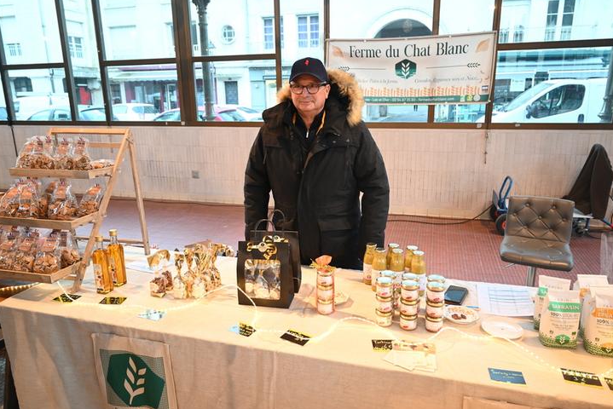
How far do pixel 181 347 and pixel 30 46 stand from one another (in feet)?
22.8

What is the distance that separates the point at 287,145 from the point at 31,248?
1206 millimetres

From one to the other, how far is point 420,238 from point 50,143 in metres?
3.55

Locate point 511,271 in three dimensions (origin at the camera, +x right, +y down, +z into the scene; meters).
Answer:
(1.79, 0.58, 3.61)

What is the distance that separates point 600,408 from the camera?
1.08 m

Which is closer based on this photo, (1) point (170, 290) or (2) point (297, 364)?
(2) point (297, 364)

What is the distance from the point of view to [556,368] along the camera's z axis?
3.95ft

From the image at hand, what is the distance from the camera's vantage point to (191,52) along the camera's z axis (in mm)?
5641

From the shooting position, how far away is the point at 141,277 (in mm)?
1910

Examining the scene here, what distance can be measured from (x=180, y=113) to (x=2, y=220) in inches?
173

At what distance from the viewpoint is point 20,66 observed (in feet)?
21.2

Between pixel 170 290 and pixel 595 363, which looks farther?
pixel 170 290

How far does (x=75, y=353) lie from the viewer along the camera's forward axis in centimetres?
161

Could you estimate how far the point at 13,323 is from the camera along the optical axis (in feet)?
5.48

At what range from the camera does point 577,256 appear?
12.8 ft

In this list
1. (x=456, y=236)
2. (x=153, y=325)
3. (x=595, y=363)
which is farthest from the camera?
(x=456, y=236)

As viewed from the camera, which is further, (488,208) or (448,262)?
(488,208)

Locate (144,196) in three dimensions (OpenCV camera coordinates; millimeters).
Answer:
(-2460, -123, 6307)

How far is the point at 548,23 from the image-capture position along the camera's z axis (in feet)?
14.7

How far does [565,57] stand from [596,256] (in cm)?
219

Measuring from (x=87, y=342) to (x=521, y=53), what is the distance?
494 centimetres

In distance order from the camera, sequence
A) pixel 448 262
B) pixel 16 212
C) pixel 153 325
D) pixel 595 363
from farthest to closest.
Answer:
pixel 448 262 → pixel 16 212 → pixel 153 325 → pixel 595 363

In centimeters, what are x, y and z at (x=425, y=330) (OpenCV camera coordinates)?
(40, 43, 140)
